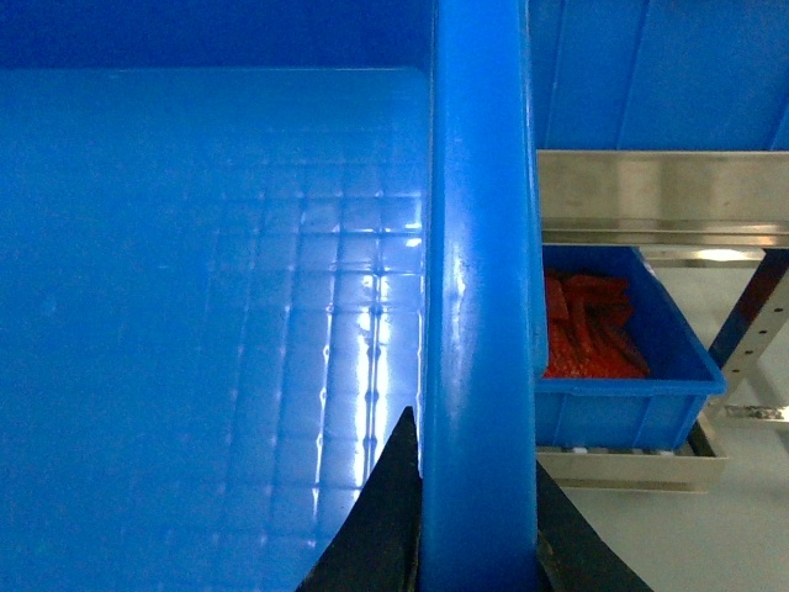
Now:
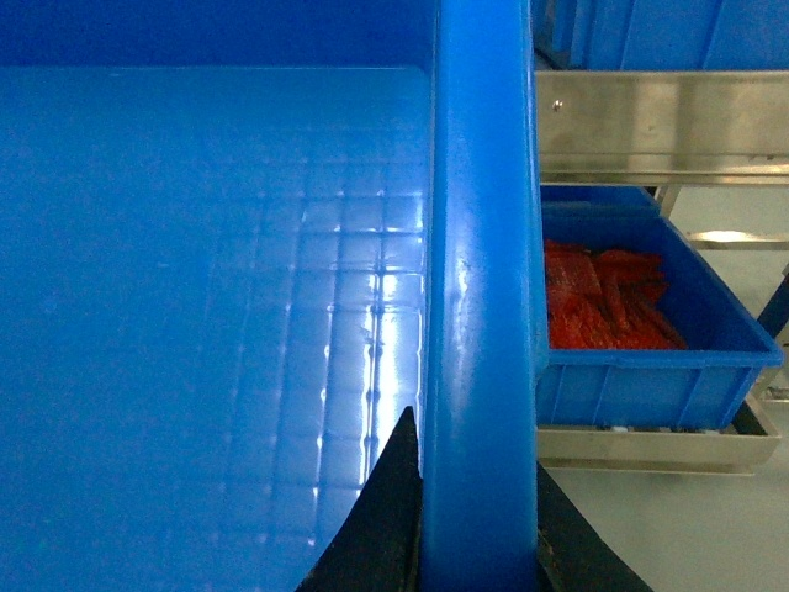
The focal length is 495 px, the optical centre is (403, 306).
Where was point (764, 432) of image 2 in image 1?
[713, 453]
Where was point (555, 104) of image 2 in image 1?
hidden
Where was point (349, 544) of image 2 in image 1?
on the gripper
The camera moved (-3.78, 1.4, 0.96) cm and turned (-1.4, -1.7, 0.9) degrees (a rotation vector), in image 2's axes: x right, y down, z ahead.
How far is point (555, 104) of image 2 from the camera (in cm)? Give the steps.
In image 1: hidden, so can't triangulate
Depth ≈ 47.2 cm
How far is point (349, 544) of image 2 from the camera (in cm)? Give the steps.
In image 1: it moves with the camera, so can't triangulate
Depth ≈ 6.4 cm
